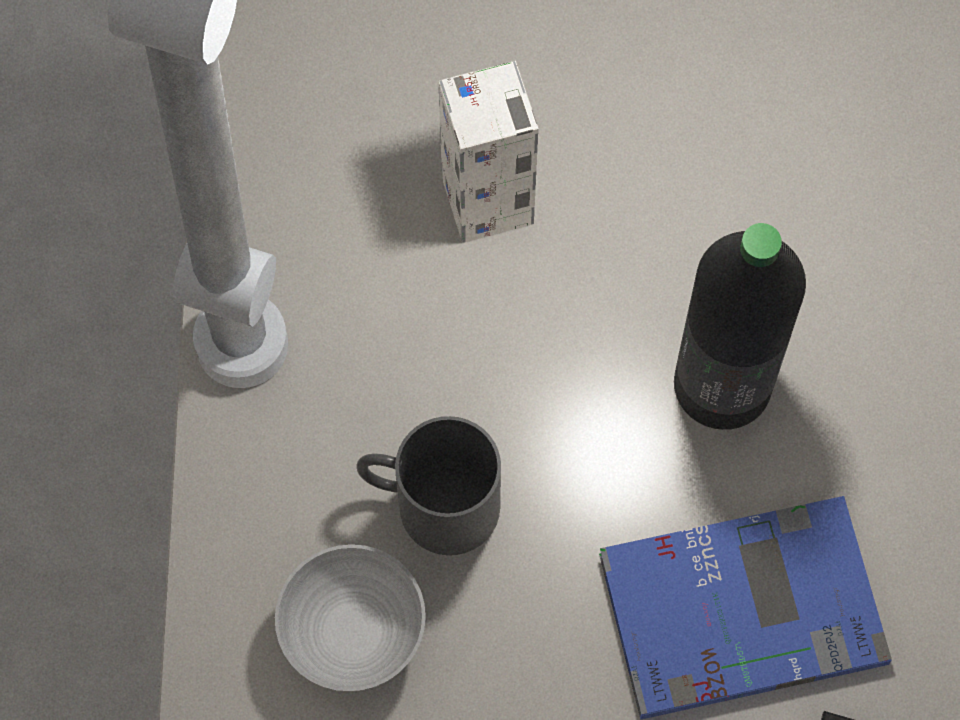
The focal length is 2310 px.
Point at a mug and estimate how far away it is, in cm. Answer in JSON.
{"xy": [443, 483], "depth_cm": 202.6}
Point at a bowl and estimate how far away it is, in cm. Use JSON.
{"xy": [350, 617], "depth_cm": 198.3}
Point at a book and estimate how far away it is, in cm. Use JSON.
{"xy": [743, 607], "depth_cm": 197.2}
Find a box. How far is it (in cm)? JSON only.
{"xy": [488, 150], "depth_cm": 195.1}
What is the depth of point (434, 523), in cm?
192.4
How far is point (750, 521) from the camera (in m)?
2.000
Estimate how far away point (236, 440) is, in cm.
204.5
